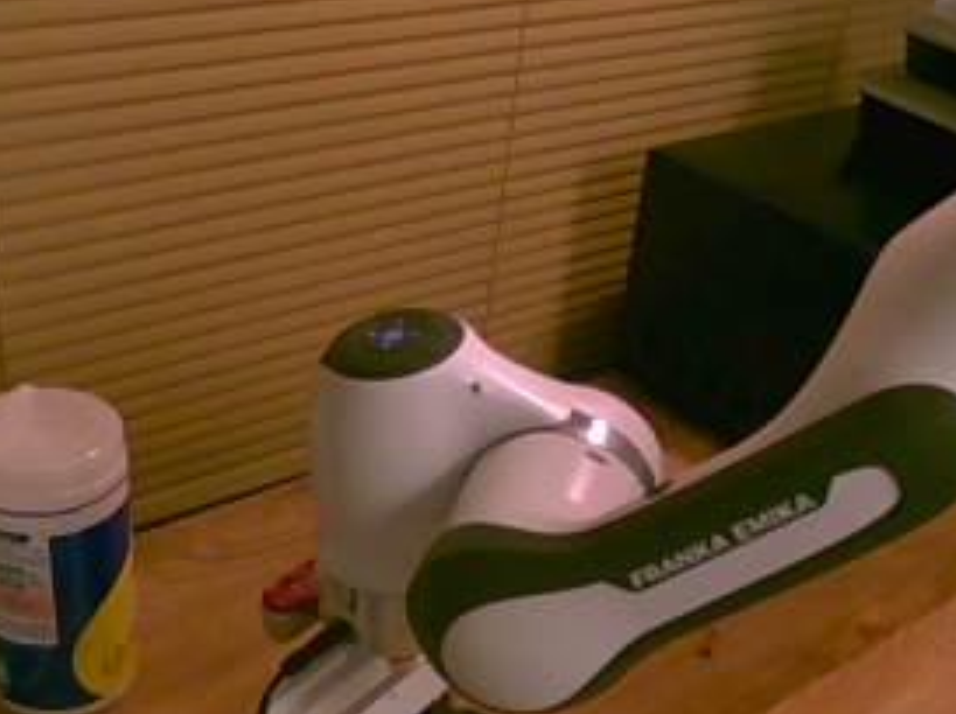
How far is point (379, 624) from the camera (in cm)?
73.2
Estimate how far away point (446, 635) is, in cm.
61.1
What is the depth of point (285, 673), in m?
0.720
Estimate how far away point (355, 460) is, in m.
0.672
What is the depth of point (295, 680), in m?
0.730
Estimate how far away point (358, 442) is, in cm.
66.6
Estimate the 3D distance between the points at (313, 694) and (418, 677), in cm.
8.7
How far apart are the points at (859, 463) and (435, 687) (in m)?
0.344
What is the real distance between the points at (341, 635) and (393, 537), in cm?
7.7
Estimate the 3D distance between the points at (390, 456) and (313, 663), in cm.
13.2
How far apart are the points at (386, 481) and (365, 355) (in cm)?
6.1
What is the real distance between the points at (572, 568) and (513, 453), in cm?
9.3
